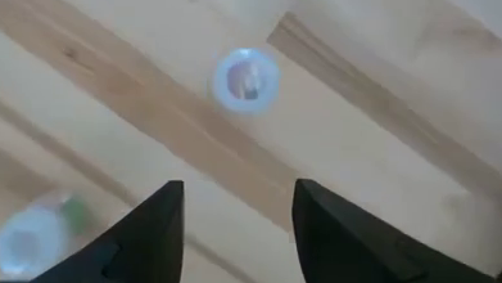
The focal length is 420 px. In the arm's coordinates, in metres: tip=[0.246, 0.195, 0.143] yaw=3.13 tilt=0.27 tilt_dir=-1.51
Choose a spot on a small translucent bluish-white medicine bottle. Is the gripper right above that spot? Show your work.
Small translucent bluish-white medicine bottle: at (244, 80)
Spot straight below the gripper: (222, 133)
Error right in the image: about 0.014 m
Error up in the image: about 0.033 m
Image right, in the arm's axes = (cos(yaw), sin(yaw)) = (cos(3.13), sin(3.13)) = (-1.000, 0.012)
Image up, in the arm's axes = (-sin(yaw), cos(yaw)) = (-0.012, -1.000)
Move = error right * image right + error up * image up = 0.014 * (-1.000, 0.012) + 0.033 * (-0.012, -1.000) = (-0.014, -0.033) m
Goal = tip + move = (0.246, 0.195) + (-0.014, -0.033) = (0.232, 0.162) m
Length of the move = sqrt((-0.014)^2 + (-0.033)^2) = 0.036 m
Lined up (within 0.02 m)? 0.036 >= 0.02, so no
